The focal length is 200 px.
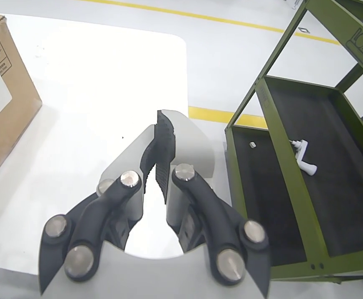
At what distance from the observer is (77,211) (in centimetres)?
7.7

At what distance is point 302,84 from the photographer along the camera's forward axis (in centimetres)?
83.2

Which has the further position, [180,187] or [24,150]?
[24,150]

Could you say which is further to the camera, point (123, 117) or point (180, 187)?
point (123, 117)

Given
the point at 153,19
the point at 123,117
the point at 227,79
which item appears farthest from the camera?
the point at 153,19

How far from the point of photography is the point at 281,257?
77.4cm

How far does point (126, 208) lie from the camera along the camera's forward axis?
8.2cm

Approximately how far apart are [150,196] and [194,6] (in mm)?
2582

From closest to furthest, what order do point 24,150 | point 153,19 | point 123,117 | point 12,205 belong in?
point 12,205, point 24,150, point 123,117, point 153,19

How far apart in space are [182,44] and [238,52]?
4.865 ft

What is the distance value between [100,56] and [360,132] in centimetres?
92.0

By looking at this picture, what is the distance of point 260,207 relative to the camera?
868 millimetres

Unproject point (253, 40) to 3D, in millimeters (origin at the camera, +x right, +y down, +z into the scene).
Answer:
(734, -1104, 1981)

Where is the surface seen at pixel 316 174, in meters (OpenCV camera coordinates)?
(0.404, 0.074, 0.639)

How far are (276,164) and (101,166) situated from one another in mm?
913

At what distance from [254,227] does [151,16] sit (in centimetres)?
228.1

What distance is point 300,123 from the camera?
74.8 centimetres

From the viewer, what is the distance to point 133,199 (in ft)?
0.274

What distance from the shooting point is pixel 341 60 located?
2146 mm

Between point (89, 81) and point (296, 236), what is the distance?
91.1cm

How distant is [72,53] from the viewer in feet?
1.430

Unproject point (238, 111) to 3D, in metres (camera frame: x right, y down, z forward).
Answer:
(0.262, -0.177, 0.949)

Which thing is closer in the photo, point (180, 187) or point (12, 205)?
point (180, 187)
